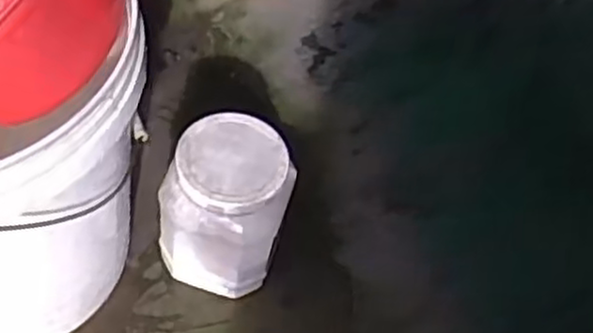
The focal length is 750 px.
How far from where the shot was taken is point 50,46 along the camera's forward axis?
48.6 centimetres

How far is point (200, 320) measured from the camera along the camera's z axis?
30.75 inches

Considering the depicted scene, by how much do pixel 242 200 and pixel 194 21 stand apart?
0.422 meters

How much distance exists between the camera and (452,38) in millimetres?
957

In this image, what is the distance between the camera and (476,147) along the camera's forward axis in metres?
0.914

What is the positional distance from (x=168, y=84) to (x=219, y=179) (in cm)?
33.6

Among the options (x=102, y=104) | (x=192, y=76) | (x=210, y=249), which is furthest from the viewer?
(x=192, y=76)

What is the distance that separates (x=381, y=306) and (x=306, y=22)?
1.351 feet

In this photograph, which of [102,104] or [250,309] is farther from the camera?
[250,309]

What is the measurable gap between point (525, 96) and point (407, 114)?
5.56 inches

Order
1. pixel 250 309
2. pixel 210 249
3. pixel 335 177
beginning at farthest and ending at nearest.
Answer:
pixel 335 177 > pixel 250 309 > pixel 210 249

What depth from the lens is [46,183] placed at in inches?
19.39

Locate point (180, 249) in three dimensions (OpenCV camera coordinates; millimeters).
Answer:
(-115, 83, 738)

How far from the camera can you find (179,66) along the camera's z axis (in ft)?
3.241

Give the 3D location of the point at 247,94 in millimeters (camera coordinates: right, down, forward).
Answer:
(-62, -92, 957)

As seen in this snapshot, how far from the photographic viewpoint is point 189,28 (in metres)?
1.010

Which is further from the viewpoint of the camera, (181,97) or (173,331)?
(181,97)

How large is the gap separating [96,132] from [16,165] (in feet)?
0.195

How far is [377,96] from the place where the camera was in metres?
0.934

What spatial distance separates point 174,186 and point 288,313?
0.668ft

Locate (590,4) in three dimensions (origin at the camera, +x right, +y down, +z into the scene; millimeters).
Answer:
(345, -191, 933)

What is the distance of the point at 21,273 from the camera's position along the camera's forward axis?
0.598 metres

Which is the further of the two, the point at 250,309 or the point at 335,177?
the point at 335,177
